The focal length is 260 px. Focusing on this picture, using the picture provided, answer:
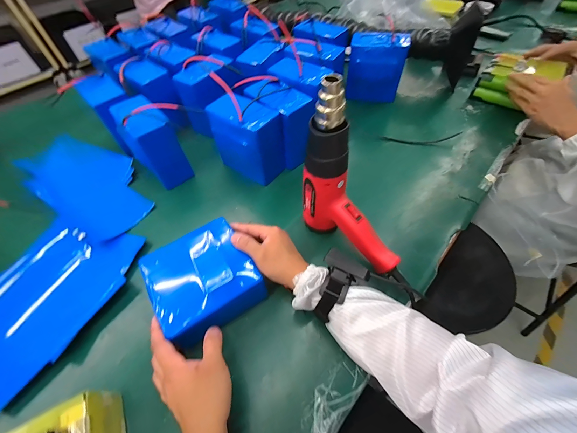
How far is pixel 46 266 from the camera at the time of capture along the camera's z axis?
454 mm

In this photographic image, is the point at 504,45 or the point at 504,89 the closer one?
the point at 504,89

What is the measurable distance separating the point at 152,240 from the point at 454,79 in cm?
86.6

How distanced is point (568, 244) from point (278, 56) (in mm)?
905

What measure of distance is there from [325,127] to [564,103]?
1.959ft

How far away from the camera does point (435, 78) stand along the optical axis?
850 millimetres

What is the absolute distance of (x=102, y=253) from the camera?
48.0 cm

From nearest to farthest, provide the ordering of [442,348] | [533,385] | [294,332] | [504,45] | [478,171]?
[533,385] < [442,348] < [294,332] < [478,171] < [504,45]

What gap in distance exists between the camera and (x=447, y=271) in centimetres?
56.5

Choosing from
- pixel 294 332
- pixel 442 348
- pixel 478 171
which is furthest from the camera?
pixel 478 171

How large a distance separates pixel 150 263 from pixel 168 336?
0.380ft

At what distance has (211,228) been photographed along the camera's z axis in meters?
0.41

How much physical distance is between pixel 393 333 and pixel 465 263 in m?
0.37

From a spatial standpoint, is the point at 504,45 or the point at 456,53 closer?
the point at 456,53

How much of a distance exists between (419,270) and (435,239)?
0.07 metres

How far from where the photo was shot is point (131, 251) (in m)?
0.48

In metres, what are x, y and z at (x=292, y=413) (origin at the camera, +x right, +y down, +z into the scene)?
(0.006, 0.257, 0.333)

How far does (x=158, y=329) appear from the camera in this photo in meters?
0.33

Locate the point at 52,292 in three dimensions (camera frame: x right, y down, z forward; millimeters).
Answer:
(-399, 128, 432)

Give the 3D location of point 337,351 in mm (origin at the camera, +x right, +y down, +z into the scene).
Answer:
(71, 195, 370)

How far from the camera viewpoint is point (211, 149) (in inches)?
24.66

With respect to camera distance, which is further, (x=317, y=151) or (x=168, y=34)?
(x=168, y=34)

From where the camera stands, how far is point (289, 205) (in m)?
0.60
